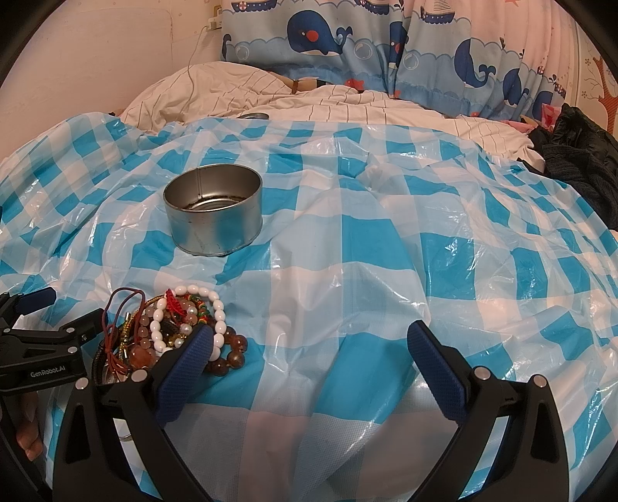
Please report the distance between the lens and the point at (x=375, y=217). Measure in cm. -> The point at (x=375, y=217) sits about 19.5 cm away.
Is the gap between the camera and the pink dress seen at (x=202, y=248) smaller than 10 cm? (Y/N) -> This image doesn't seem to have a pink dress in it.
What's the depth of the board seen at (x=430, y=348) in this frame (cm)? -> I can't spot any board.
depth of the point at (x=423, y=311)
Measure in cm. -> 13.4 cm or so.
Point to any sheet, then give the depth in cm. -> (x=386, y=251), 16.9 cm
